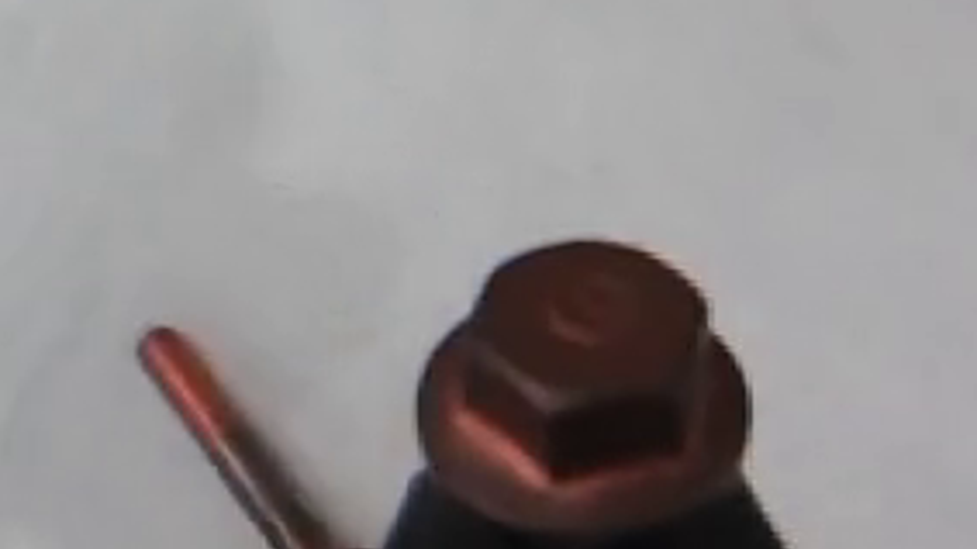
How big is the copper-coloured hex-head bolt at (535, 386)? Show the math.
Physical size ≈ 1.9 cm
Opposite edges: (422, 386), (743, 386)
Size in pixels = 743 − 422 = 321 px
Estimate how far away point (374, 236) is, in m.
0.343
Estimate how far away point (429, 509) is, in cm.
9.9
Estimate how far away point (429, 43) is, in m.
0.342
